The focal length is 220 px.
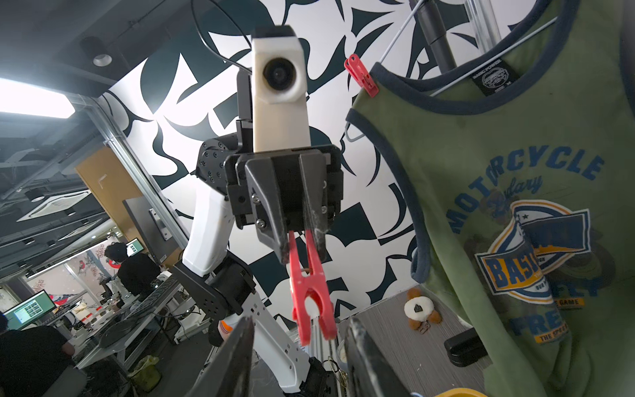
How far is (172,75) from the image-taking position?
2.018ft

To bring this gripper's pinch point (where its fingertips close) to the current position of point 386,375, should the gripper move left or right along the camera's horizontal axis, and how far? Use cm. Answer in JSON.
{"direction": "right", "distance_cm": 2.2}

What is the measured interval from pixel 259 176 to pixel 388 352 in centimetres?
60.0

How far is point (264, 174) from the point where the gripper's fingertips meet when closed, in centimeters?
10.6

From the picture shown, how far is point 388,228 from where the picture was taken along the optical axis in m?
0.727

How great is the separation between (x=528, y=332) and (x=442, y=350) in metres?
0.240

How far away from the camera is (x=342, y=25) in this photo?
23.00 inches

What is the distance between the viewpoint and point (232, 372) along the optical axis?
0.066 m

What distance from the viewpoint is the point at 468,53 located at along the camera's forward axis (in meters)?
0.591

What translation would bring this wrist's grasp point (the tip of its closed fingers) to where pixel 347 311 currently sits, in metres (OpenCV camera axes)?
(0.150, 0.327, 0.710)

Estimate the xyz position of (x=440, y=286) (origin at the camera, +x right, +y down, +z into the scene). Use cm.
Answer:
(20.6, 12.3, 33.9)

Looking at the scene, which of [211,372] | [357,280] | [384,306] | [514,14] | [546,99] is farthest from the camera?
[357,280]

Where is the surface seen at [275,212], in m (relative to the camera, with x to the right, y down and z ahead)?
(-0.021, 0.007, 0.149)

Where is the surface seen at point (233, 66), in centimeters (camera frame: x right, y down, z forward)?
(-19.8, -34.1, 60.7)

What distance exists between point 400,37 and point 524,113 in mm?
430

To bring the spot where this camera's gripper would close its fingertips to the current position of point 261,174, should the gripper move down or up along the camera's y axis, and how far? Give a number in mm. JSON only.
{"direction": "up", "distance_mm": 69}

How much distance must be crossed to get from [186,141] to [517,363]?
810mm

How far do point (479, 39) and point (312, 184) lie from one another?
28.06 inches

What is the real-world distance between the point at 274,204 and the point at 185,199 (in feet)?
2.141

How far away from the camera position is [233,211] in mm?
207

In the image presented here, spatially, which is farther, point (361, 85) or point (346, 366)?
point (346, 366)

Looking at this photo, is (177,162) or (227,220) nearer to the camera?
(227,220)

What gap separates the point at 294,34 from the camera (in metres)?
0.151

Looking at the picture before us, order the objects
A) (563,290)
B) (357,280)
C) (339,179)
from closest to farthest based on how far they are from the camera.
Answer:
(339,179) < (563,290) < (357,280)

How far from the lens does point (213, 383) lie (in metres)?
0.060

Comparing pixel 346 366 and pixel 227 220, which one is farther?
pixel 346 366

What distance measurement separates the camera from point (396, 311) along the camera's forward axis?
655mm
